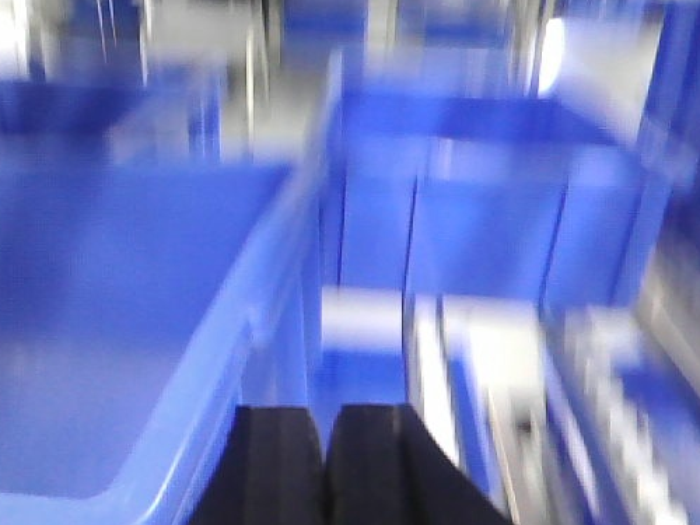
farther from camera (the spot at pixel 13,227 vs the spot at pixel 366,244)	the spot at pixel 366,244
extra camera distance the bin near 49,301 compared to the spot at pixel 350,452	445 mm
depth of the spot at pixel 270,265	326 mm
measured depth of the spot at pixel 244,318	267 mm
the spot at pixel 689,24 distance to camera	759 mm
distance from camera to the spot at pixel 451,437	559 mm
the spot at pixel 350,452 to the bin near 49,301 straight line	506 mm
